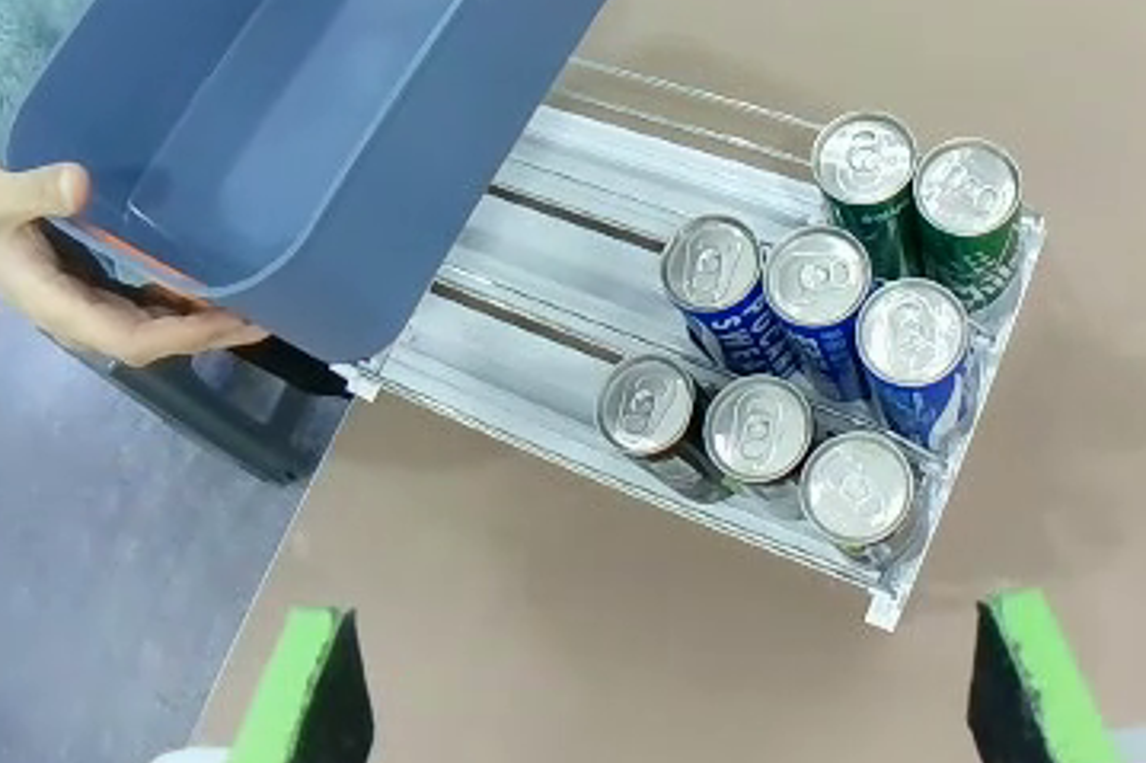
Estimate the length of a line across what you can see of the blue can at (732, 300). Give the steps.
Physical size ~ 3.8 cm
Edge pixels: (687, 315), (763, 291)
Size in pixels = sqrt((763 - 687)**2 + (315 - 291)**2) = 80 px
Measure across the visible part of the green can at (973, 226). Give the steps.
Physical size ~ 4.8 cm
Edge pixels: (917, 226), (1016, 226)
Size in pixels = 1016 - 917 = 99 px
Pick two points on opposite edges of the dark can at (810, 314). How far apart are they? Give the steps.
Physical size ~ 3.7 cm
Edge pixels: (777, 314), (857, 314)
Size in pixels = 857 - 777 = 80 px
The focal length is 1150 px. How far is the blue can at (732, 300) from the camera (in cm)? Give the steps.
Distance from the camera = focal length * physical size / size in pixels = 1150 * 3.8 / 80 = 54.6 cm
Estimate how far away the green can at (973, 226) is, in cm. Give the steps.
Distance from the camera = focal length * physical size / size in pixels = 1150 * 4.8 / 99 = 55.8 cm
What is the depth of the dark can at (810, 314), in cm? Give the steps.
Distance from the camera = focal length * physical size / size in pixels = 1150 * 3.7 / 80 = 53.2 cm
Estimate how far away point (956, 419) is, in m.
0.599
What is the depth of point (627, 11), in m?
0.800
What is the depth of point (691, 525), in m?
0.649
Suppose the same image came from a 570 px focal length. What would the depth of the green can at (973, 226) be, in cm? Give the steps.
Distance from the camera = focal length * physical size / size in pixels = 570 * 4.8 / 99 = 27.6 cm
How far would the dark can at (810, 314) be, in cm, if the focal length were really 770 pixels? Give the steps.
Distance from the camera = focal length * physical size / size in pixels = 770 * 3.7 / 80 = 35.6 cm
